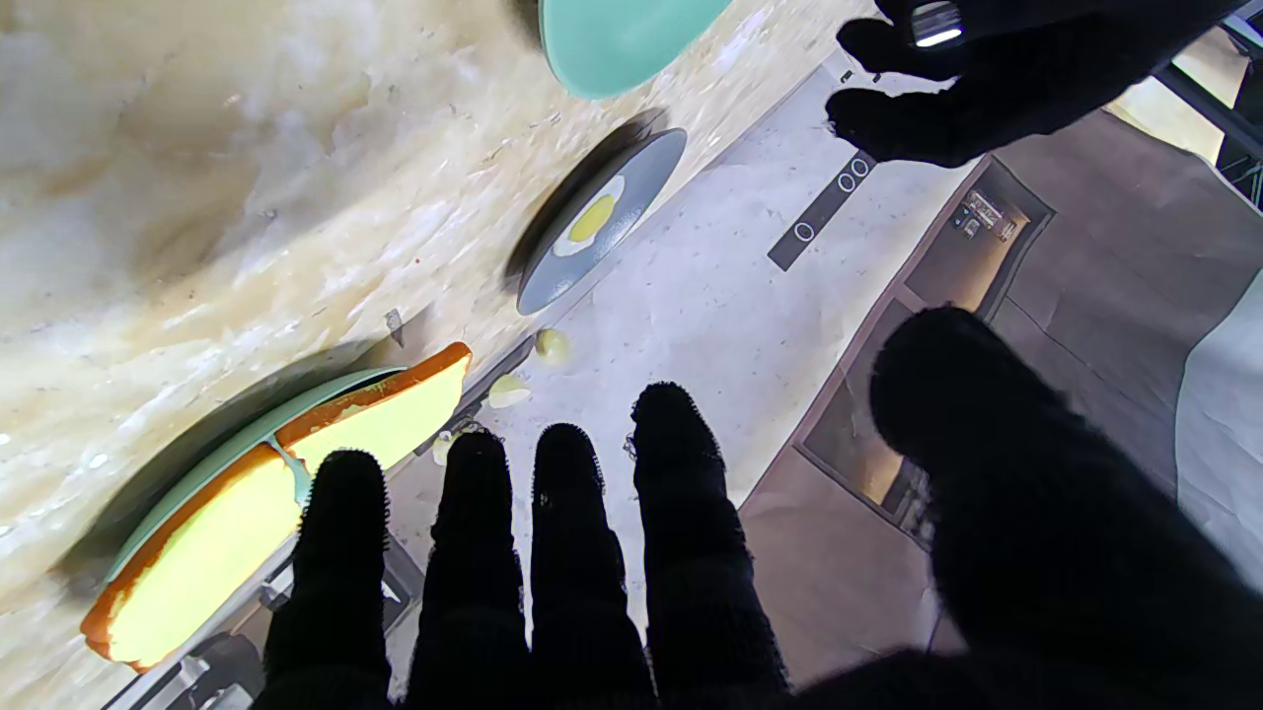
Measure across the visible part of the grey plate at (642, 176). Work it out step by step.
True size: about 17.3 cm
Opposite edges: (519, 296), (684, 131)
Size in the image = sqrt((684 - 519)^2 + (296 - 131)^2) = 233 px
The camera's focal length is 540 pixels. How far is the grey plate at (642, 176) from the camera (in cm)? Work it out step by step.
Depth = focal length * true size / size in the image = 540 * 17.3 / 233 = 40.1 cm
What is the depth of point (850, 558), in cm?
63.6
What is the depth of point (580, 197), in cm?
32.8
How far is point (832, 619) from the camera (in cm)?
61.1
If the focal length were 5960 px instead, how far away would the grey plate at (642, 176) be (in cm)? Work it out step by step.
Depth = focal length * true size / size in the image = 5960 * 17.3 / 233 = 442.5 cm
